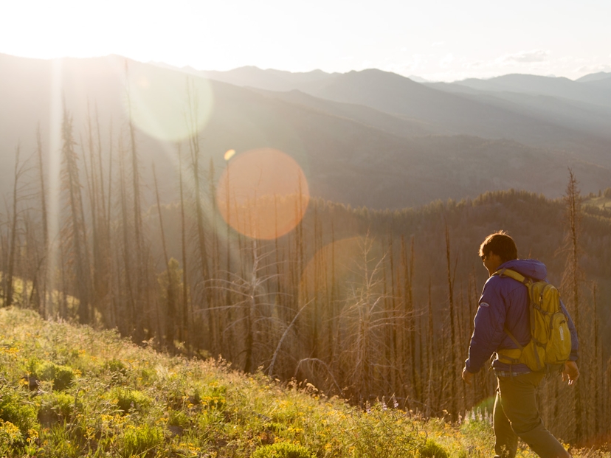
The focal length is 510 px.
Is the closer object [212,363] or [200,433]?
[200,433]

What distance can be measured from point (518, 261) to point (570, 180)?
24.7m

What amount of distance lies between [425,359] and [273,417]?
127ft

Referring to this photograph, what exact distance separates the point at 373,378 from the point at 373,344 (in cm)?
151

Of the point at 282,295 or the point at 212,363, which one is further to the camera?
the point at 282,295

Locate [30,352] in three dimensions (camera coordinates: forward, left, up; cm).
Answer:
(749, 408, -184)

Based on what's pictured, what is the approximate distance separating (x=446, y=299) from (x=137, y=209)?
55269mm

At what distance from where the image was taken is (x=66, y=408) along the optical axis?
18.1 ft

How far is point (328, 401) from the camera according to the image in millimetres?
10013

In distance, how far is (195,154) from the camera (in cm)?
3430

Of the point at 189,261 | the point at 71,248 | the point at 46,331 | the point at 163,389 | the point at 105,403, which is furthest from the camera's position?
the point at 189,261

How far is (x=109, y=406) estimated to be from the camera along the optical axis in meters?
5.57

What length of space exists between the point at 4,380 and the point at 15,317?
8.41 metres

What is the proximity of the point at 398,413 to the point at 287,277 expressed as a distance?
25.5m

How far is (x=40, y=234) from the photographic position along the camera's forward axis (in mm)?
79450

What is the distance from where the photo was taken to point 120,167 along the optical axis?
42710 mm

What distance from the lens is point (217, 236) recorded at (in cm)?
3802

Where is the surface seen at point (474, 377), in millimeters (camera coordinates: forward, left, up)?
(33100, -11135, -9837)

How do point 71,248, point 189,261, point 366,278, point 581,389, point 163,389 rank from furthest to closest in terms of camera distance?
1. point 189,261
2. point 71,248
3. point 581,389
4. point 366,278
5. point 163,389

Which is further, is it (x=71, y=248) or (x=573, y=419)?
(x=71, y=248)

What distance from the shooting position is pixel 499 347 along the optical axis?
16.6 ft

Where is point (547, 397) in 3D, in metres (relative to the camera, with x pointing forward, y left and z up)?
(30.04, -14.49, -10.14)

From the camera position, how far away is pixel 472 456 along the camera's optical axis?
256 inches
